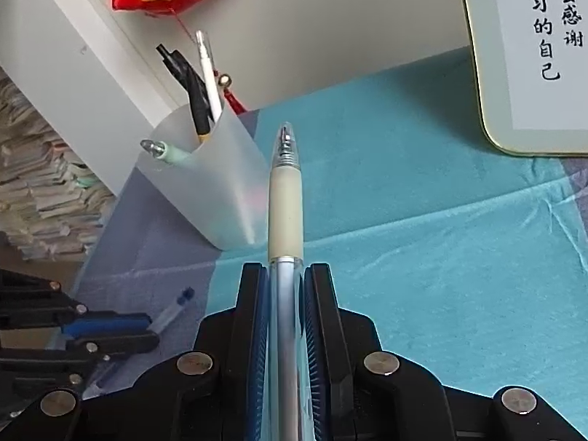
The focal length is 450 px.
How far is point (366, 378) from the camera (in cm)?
7.6
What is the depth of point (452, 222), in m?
0.256
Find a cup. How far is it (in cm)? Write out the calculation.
Location: (217, 187)
Opposite edges: (180, 212), (254, 142)
Apparent size = sqrt((254 - 180)^2 + (212 - 142)^2) = 102 px
Physical size ≈ 7.2 cm
Depth = focal length * physical size / apparent size = 450 * 7.2 / 102 = 31.8 cm
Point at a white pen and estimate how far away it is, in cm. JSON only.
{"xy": [201, 36], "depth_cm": 29.9}
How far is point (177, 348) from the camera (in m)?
0.287
